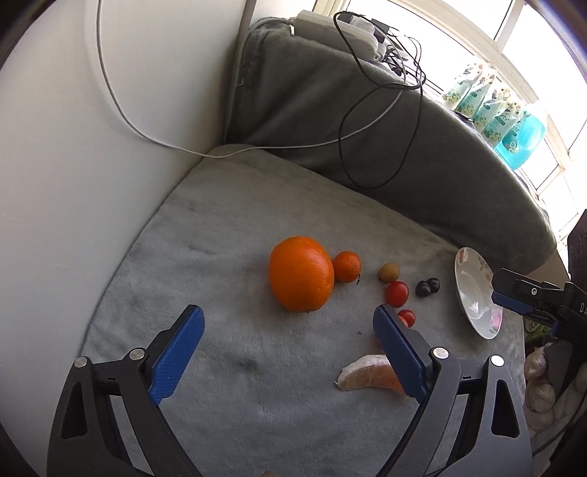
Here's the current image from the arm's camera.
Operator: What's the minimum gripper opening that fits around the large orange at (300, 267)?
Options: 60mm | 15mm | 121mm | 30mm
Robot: 60mm
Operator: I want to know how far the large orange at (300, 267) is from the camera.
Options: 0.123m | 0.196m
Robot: 0.196m
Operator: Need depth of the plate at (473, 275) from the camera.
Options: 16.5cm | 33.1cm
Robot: 33.1cm
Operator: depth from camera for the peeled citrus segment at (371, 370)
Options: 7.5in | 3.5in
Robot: 7.5in
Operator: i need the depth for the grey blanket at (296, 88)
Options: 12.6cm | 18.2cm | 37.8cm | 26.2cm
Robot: 26.2cm
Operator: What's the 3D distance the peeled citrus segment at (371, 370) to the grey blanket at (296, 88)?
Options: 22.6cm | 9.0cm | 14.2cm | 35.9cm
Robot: 35.9cm
